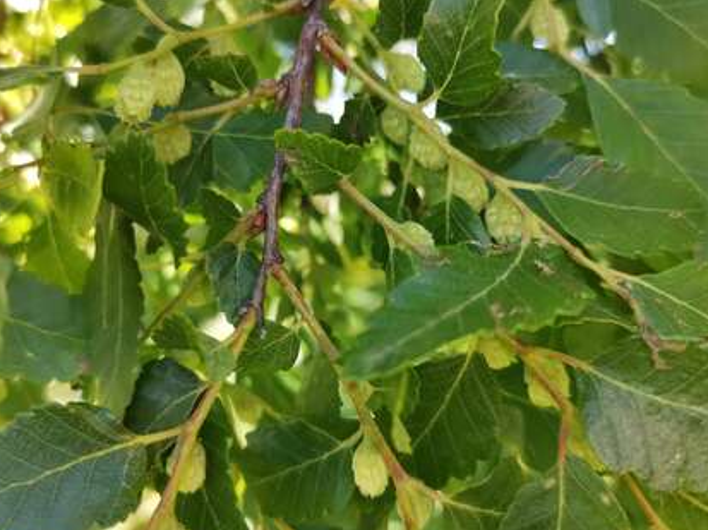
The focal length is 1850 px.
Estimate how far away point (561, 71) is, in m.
0.387
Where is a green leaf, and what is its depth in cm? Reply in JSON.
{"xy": [467, 304], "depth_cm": 30.3}
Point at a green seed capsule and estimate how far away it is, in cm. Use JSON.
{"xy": [136, 95], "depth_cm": 36.2}
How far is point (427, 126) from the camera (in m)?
0.359
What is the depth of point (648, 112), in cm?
38.3
